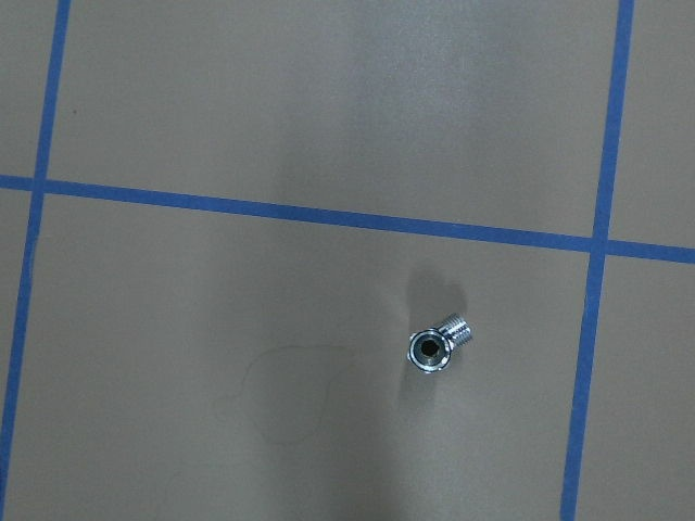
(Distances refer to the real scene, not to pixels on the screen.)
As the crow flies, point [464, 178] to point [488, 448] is 7.2 inches.
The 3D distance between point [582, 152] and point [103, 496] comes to 16.3 inches.
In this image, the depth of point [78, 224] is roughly 14.5 inches.
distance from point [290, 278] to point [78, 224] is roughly 6.4 inches
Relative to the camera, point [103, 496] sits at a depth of 14.3 inches.
